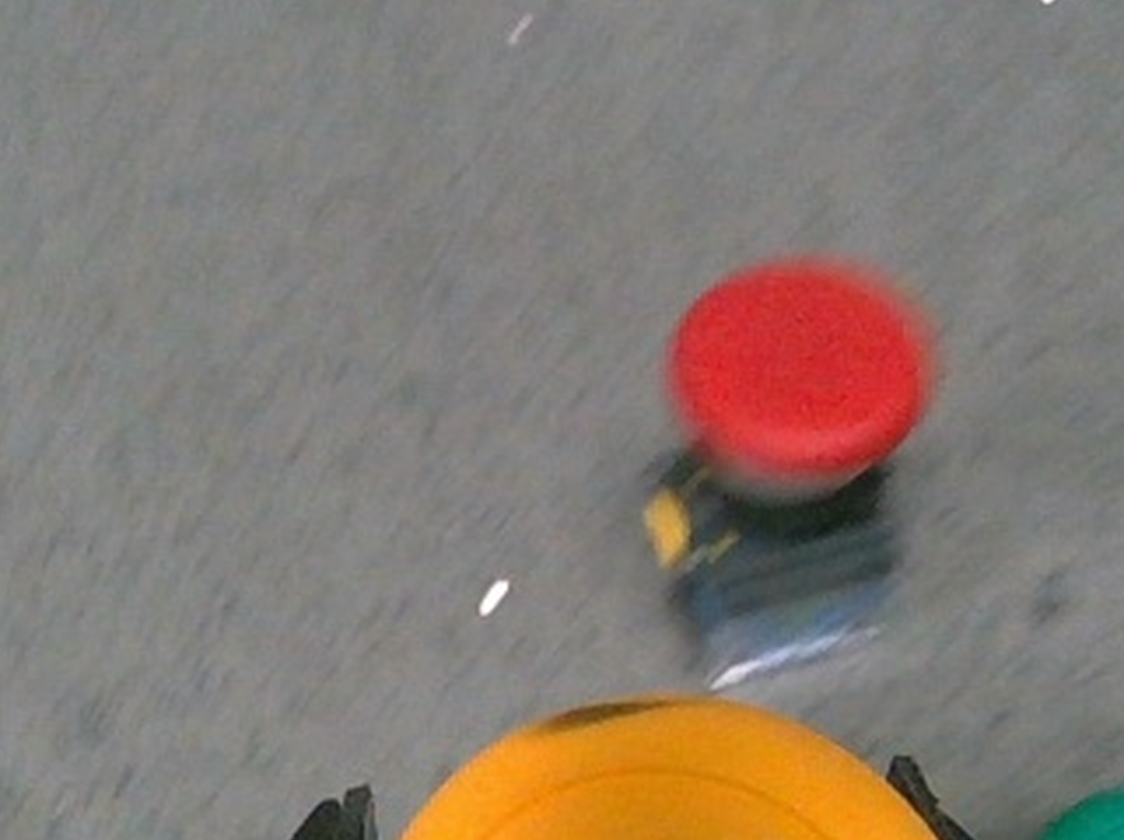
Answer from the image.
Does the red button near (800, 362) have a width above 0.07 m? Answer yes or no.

no

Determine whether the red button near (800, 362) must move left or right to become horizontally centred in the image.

left

